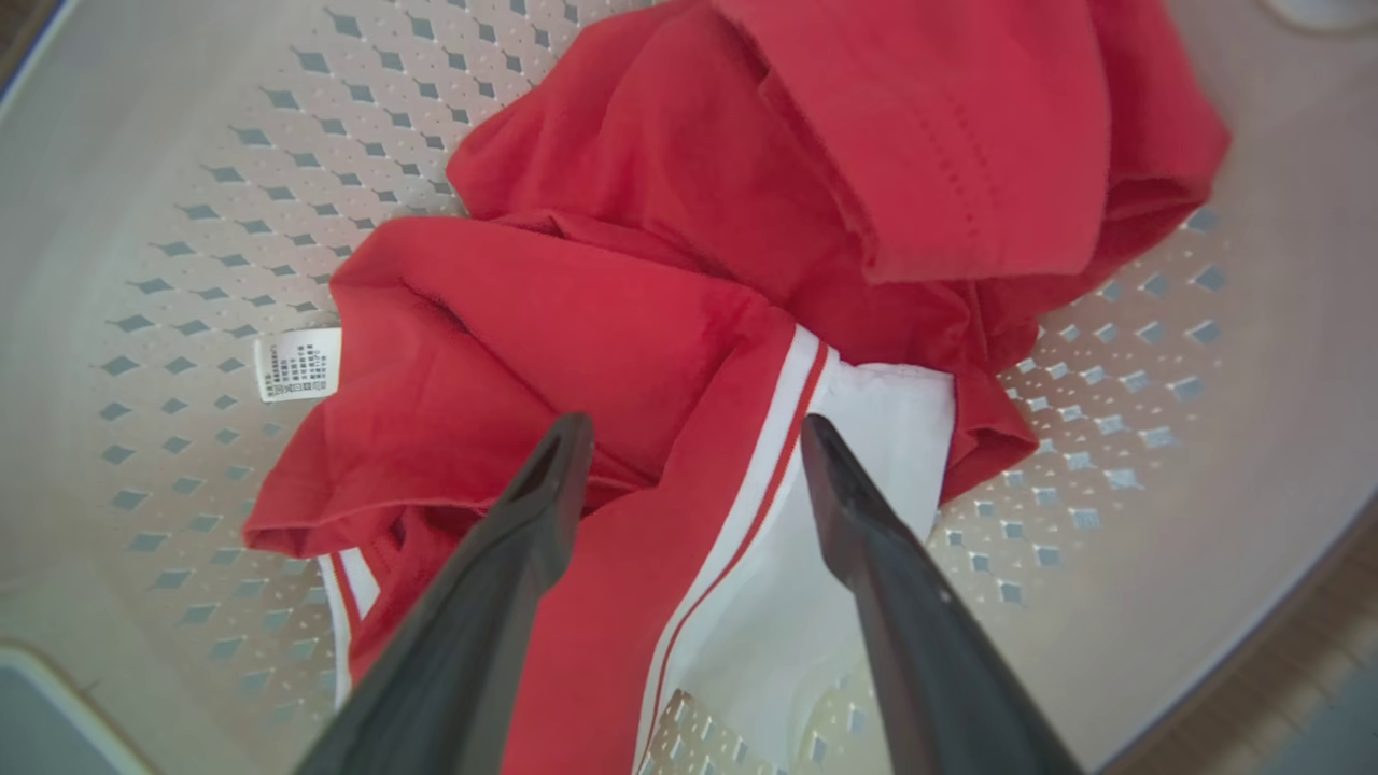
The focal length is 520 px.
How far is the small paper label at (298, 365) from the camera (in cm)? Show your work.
Physical size ≈ 2.8 cm
Edge pixels: (295, 331), (301, 399)
Apparent size = √((301 − 295)² + (399 − 331)²) = 68 px
Depth = focal length × physical size / apparent size = 520 × 2.8 / 68 = 21.4 cm
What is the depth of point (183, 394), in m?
0.173
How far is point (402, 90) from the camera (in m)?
0.166
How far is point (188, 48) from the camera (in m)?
0.114
